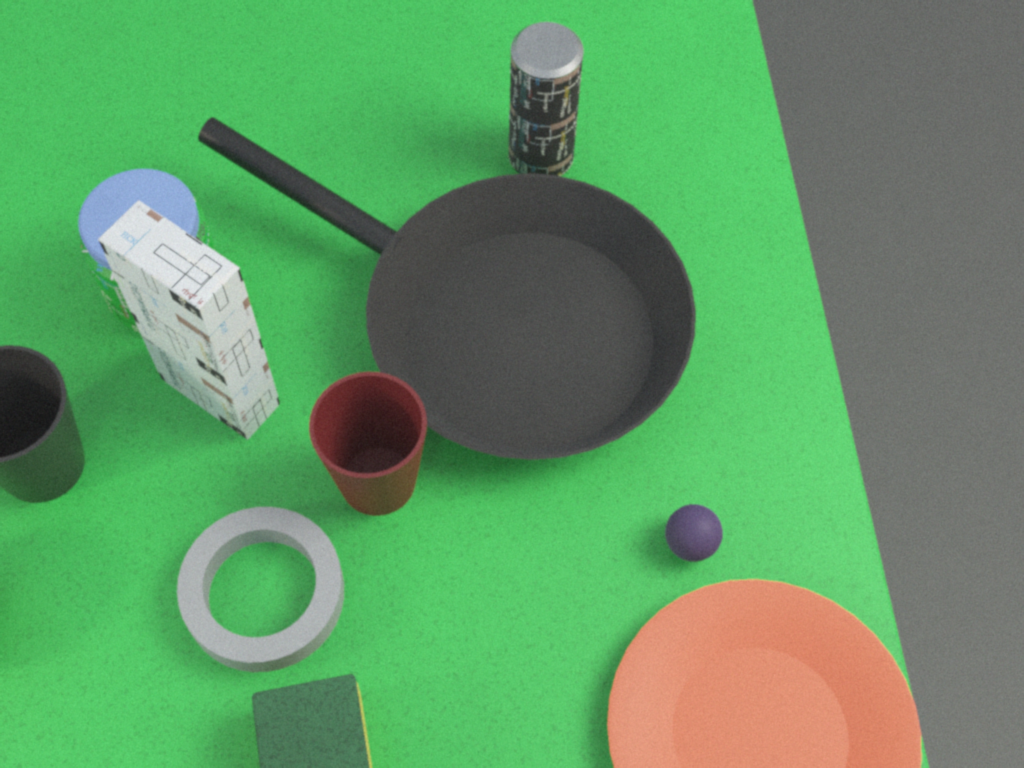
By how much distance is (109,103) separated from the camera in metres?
1.14

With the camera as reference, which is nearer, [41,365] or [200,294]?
[200,294]

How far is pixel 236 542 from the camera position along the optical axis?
37.48 inches

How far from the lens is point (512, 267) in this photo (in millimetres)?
1069

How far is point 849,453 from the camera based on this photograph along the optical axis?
3.299ft

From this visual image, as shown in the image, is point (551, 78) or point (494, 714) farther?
point (551, 78)

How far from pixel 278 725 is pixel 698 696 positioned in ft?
0.90

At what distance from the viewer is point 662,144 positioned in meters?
1.13

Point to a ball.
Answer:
[694, 532]

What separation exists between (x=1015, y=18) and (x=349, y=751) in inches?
68.66

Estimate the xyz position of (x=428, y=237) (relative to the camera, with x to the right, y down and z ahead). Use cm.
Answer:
(-6.4, -11.2, 105.3)

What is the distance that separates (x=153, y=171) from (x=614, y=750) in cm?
51.4

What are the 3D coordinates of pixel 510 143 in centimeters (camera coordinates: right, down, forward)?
(-0.1, -19.0, 109.2)

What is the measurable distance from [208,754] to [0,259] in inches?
16.79

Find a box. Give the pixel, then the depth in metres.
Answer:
(192,317), 0.857 metres

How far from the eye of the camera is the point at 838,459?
1003mm

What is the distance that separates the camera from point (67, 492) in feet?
3.22

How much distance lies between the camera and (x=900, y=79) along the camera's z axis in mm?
2082

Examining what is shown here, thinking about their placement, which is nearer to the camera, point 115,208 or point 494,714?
point 494,714
